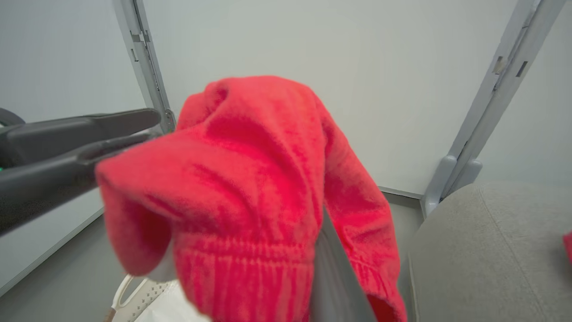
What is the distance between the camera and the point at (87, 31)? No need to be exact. I'd estimate 20 in.
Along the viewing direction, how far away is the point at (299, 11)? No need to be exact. I'd say 21 in.
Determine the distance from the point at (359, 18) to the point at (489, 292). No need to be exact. ~22 in
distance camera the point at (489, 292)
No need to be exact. The depth is 10 in.
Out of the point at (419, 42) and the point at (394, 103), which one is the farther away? The point at (394, 103).
